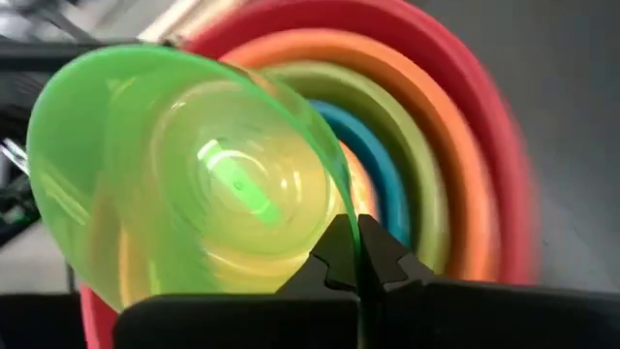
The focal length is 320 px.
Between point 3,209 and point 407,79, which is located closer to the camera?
point 407,79

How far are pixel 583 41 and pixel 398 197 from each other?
7.79 inches

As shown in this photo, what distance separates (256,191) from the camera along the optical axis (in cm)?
13.0

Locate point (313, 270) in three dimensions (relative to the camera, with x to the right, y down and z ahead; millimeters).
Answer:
(1, 20, 66)

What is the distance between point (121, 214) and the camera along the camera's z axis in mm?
138

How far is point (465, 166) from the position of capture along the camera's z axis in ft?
0.47

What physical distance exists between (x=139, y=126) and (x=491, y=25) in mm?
278

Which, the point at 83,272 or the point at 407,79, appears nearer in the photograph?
the point at 83,272

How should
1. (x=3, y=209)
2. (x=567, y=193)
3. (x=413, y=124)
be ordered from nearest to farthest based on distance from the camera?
(x=413, y=124), (x=567, y=193), (x=3, y=209)

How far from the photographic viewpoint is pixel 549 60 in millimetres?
231

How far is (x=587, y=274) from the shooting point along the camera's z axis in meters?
0.19

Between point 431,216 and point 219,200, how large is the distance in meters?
0.10

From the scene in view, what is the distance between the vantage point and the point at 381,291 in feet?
0.20

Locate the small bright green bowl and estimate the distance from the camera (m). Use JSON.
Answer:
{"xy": [194, 174], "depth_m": 0.134}

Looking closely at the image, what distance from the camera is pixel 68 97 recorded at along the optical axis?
0.363 feet

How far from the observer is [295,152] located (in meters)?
0.12

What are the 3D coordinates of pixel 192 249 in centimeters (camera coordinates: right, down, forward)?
(-5.4, 3.3, 14.2)

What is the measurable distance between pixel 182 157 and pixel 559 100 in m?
0.25
